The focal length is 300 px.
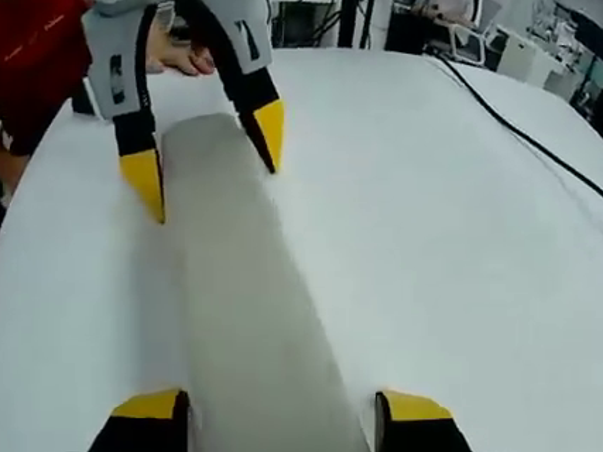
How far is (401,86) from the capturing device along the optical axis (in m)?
0.327

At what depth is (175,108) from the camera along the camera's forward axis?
26.5 cm

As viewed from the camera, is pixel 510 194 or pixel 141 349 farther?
pixel 510 194

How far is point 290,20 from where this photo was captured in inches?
82.07

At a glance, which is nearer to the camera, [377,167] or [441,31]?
[377,167]

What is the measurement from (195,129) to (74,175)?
4.90 inches

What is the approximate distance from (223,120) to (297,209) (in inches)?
3.30

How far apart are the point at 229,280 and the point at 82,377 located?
0.098 meters

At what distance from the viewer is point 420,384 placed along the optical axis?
0.392 feet

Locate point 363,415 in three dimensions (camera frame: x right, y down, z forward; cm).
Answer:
(2.9, 8.2, 11.0)

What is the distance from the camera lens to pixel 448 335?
136 mm

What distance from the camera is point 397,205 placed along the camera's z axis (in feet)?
0.629

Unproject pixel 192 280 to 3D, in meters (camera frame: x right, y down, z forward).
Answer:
(-0.042, 0.021, 0.110)

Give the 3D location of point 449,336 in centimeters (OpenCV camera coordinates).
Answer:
(7.9, 5.5, 13.6)

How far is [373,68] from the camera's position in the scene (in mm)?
358

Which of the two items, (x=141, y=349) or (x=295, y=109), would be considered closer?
(x=141, y=349)

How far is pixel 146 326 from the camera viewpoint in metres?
0.129

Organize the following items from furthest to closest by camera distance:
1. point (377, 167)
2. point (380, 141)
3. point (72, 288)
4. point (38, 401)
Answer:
point (380, 141) > point (377, 167) > point (72, 288) > point (38, 401)

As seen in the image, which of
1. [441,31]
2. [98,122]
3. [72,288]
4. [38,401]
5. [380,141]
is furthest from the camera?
[441,31]

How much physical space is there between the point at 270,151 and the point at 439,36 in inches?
91.54

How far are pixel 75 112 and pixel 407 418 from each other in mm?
437

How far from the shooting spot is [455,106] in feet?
1.029

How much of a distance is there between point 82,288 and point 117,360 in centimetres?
5.4
